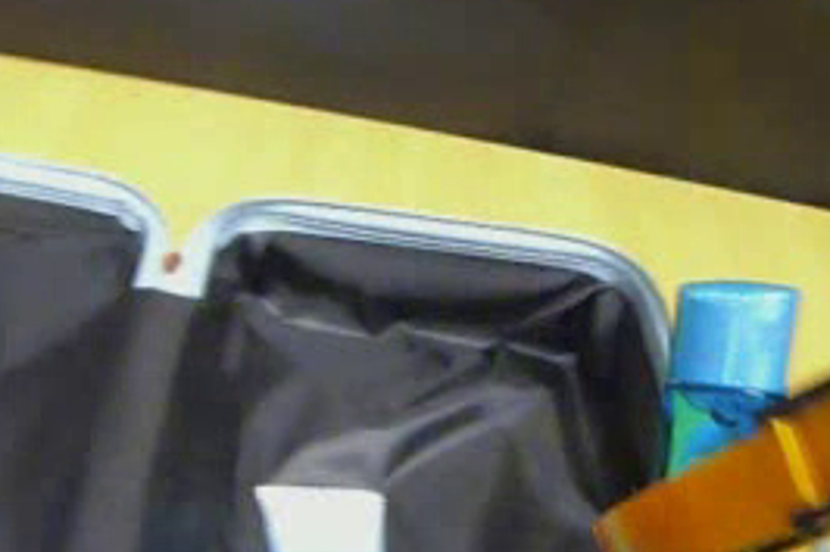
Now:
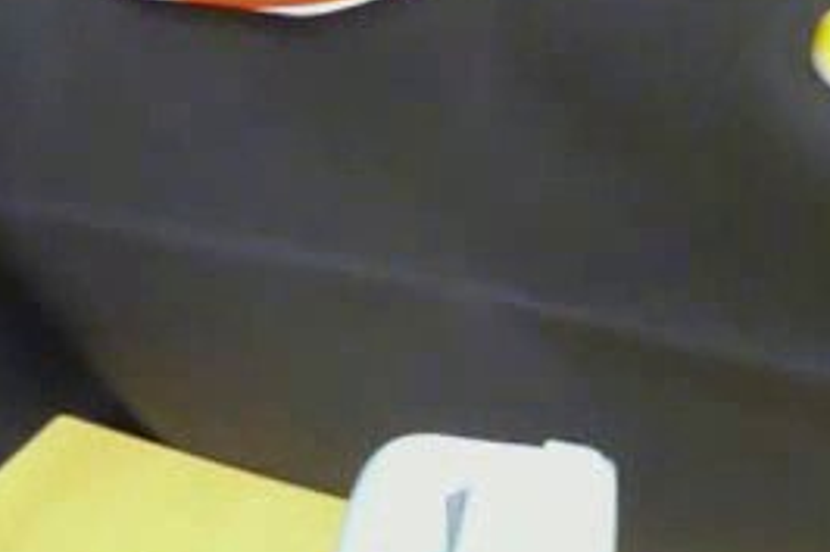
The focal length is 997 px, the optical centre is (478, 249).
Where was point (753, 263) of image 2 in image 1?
out of view
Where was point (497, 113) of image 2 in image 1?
out of view
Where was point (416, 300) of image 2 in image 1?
out of view
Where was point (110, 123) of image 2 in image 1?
out of view
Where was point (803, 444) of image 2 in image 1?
out of view
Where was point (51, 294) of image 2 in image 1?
out of view
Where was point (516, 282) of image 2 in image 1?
out of view
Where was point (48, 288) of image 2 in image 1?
out of view
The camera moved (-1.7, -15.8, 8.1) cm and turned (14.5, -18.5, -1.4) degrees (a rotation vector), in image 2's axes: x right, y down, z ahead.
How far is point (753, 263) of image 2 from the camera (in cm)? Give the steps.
Same point in image 1: out of view, so can't triangulate
Depth by eye ≈ 48.2 cm
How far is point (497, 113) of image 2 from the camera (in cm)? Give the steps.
Same point in image 1: out of view, so can't triangulate
Depth by eye ≈ 48.4 cm
